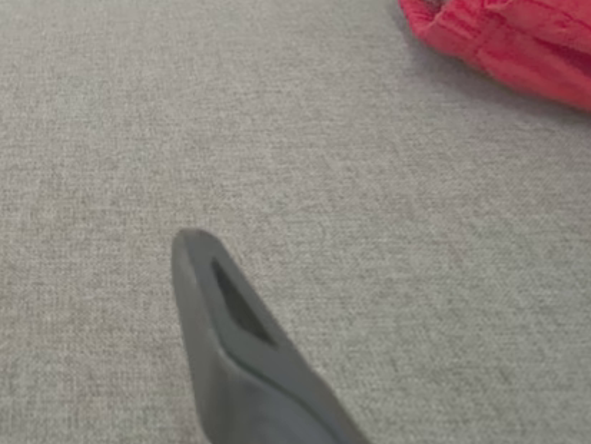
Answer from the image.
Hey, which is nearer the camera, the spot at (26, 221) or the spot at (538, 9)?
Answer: the spot at (26, 221)
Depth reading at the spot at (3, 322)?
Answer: approximately 0.150 m
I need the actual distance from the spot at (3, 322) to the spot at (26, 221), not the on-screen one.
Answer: approximately 0.033 m
